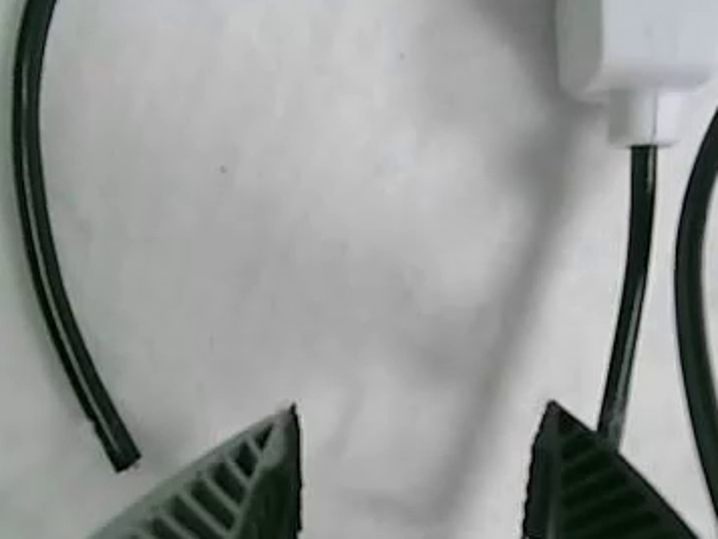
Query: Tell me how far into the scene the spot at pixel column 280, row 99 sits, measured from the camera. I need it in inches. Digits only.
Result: 5.9
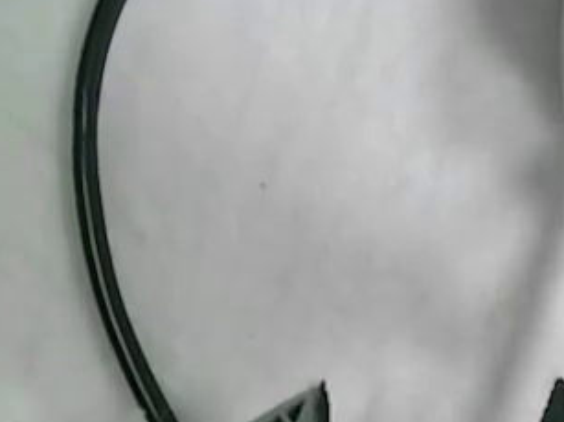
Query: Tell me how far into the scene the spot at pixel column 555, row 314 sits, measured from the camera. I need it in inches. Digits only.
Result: 5.8
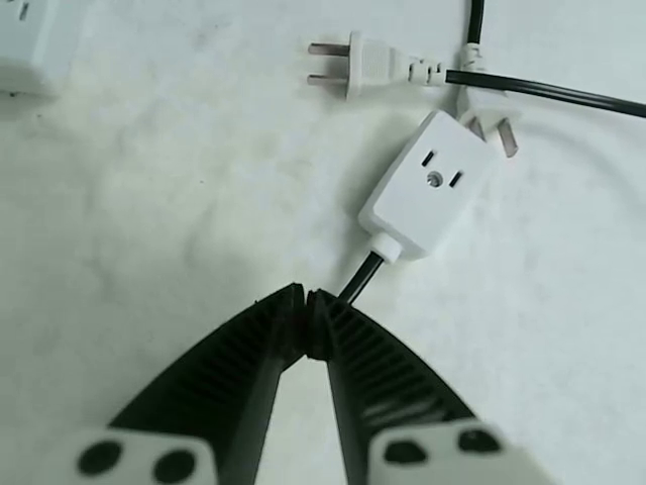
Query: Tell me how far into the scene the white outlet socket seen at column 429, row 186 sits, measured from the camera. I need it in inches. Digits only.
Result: 6.4
